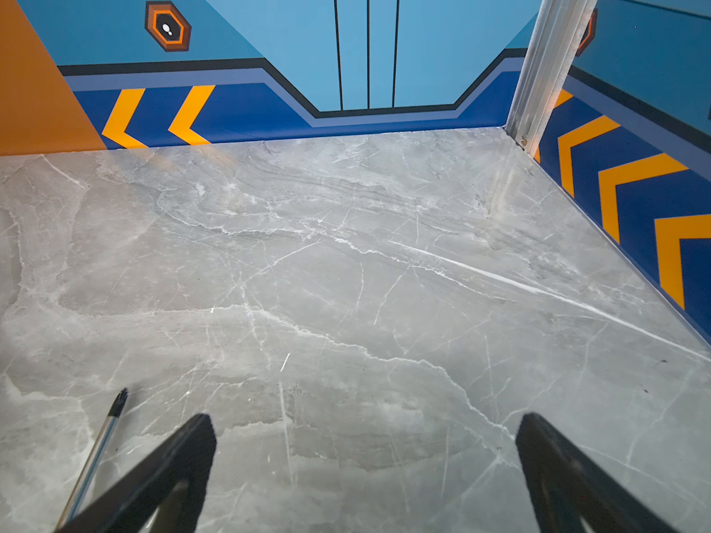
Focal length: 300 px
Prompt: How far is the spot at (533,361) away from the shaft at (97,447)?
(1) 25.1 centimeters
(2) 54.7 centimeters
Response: (1) 25.1 centimeters

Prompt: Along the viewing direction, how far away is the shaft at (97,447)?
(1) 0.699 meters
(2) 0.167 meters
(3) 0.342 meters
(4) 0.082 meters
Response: (2) 0.167 meters

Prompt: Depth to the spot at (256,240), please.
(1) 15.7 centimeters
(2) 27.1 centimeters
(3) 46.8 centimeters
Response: (2) 27.1 centimeters

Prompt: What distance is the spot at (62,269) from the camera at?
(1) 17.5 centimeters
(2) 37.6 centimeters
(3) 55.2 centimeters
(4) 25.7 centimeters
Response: (4) 25.7 centimeters

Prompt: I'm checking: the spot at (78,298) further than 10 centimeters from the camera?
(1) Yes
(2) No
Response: (1) Yes

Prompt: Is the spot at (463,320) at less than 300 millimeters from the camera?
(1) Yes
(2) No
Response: (1) Yes

